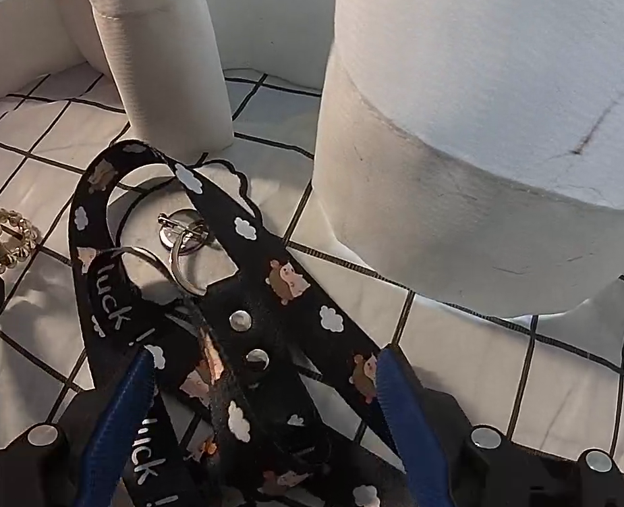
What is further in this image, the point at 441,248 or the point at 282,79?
the point at 282,79

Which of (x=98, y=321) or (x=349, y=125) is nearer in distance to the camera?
(x=349, y=125)

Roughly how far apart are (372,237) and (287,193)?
44mm

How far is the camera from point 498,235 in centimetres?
9.0

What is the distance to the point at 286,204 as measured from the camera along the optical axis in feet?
0.498

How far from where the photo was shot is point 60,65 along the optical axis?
7.77 inches

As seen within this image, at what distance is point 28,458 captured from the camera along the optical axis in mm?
57

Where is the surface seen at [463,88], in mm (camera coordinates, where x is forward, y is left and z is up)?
(64, -26, 28)

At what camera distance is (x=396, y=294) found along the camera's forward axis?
13.6 centimetres

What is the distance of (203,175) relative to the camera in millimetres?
155

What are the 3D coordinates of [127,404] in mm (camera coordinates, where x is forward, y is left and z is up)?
(85, 42, -35)

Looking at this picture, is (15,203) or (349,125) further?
(15,203)

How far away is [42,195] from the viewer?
0.156 meters

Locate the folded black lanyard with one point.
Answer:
(223,337)

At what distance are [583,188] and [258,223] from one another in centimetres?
10.2

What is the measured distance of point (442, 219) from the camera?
0.311ft

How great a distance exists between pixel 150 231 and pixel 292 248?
0.173ft

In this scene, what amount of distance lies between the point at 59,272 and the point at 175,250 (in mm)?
49
